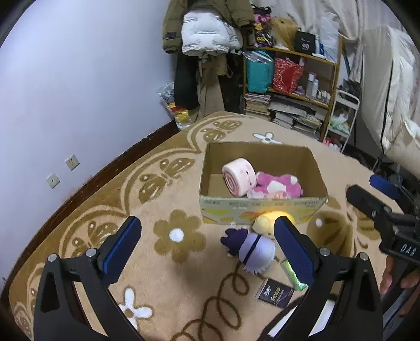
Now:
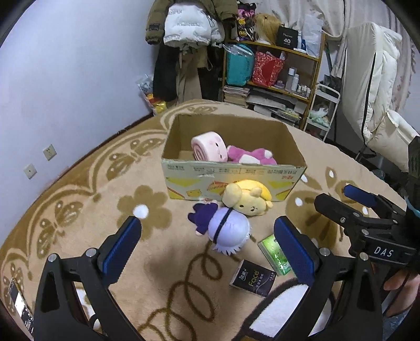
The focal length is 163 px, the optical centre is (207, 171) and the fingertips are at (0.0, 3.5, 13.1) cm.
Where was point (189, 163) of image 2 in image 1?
[225, 200]
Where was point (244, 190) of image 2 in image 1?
[273, 221]
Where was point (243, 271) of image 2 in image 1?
[267, 288]
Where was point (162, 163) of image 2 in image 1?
[200, 198]
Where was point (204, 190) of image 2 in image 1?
[236, 217]
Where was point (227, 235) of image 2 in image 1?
[256, 258]
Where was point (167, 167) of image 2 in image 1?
[204, 202]
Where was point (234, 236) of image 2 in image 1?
[261, 259]
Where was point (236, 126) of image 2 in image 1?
[264, 152]
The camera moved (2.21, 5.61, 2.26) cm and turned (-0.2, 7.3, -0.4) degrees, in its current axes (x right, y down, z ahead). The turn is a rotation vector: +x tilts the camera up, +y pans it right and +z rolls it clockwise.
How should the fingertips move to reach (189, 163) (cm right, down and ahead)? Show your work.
In image 1: (225, 200)
Lens distortion: small
Corrected for the turn = (225, 200) rotated by (0.2, -7.3, 0.4) degrees = (204, 199)
Parallax in y = 199 - 163 = 36 px
Pixels from centre = 199 - 171 = 28 px
Depth = (focal length · move down - pixels from centre · move ahead) / parallax = (163 · 5.61 - 28 · 2.26) / 36 = (914.43 - 63.28) / 36 = 851.15 / 36 = 23.6 cm
Right of the camera = (x - centre x) · depth / focal length = (189 - 207) · 23.6 / 163 = -2.6 cm
Down from the camera = (y - centre y) · depth / focal length = (163 - 171) · 23.6 / 163 = -1.2 cm
From the fingertips = (right, down, depth) - fingertips = (-2.6, -1.2, 23.6) - (0.0, 3.5, 13.1) = (-2.6, -4.7, 10.5) cm
Between the fingers? no
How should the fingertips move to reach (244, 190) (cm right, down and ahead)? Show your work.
In image 1: (273, 221)
Lens distortion: too large to triangulate
Depth ≈ 24.1 cm
Right of the camera ≈ 5.6 cm
Down from the camera ≈ 2.9 cm
From the fingertips = (right, down, depth) - fingertips = (5.6, 2.9, 24.1) - (0.0, 3.5, 13.1) = (5.6, -0.6, 11.0) cm
Between the fingers? no
